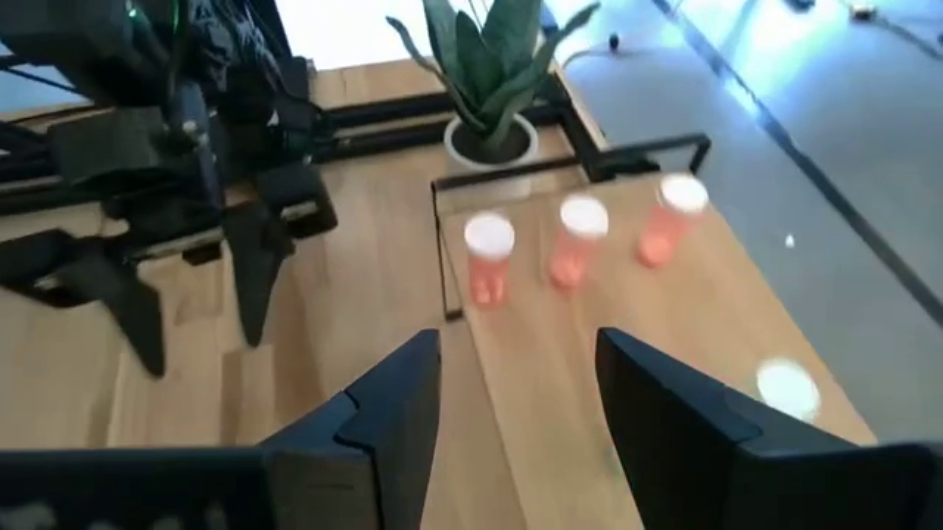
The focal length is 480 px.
Query: How far must the end effector travel sideways and vertically to aim directly at the pink bottle at (x=682, y=192)?
1. left 103 mm, up 1 mm 2. right 103 mm, up 1 mm
Result: 2. right 103 mm, up 1 mm
Query: How far left/right must the TCP travel to sit in line with the pink-red medicine bottle at (x=489, y=230) (millimeters)?
Result: left 6 mm
Query: How far forward of the tool tip is the pink bottle at (x=682, y=192), along the tool axis?
1. 374 mm 2. 170 mm
Result: 2. 170 mm
